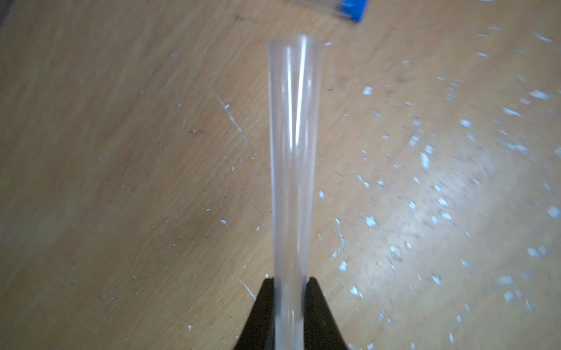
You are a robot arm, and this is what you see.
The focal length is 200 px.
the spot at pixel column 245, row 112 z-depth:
201 mm
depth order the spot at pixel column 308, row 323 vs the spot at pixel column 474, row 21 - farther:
The spot at pixel column 474, row 21
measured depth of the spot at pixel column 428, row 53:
180 mm
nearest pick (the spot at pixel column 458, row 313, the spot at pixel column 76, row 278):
The spot at pixel column 458, row 313
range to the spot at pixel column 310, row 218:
194 mm
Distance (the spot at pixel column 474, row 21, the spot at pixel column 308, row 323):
261 mm
